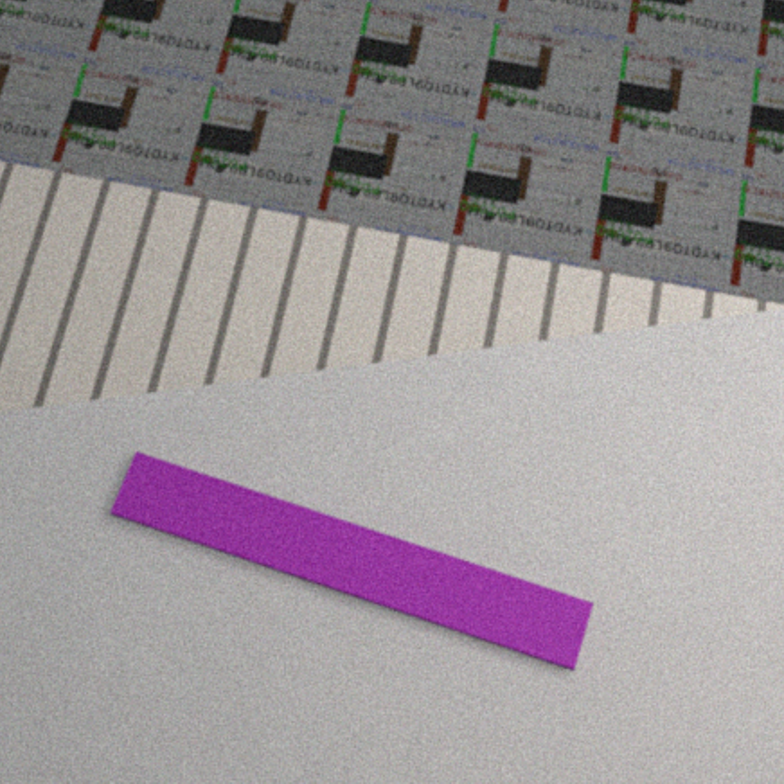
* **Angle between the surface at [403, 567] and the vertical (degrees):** 90 deg
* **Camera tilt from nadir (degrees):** 23 deg
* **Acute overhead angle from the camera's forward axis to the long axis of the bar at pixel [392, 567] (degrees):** 76 deg
